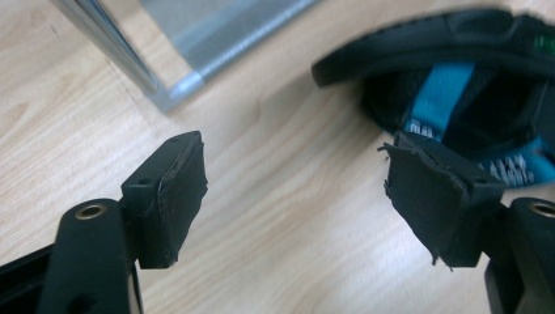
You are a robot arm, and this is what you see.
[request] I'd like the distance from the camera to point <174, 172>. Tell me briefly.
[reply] Estimated at 8.2 cm.
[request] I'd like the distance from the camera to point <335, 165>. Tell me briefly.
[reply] Estimated at 18.0 cm.
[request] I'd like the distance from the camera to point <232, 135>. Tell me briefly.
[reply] Estimated at 18.6 cm.
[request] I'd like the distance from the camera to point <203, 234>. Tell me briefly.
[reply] Estimated at 17.3 cm.
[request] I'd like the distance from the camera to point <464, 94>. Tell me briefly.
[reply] Estimated at 12.7 cm.
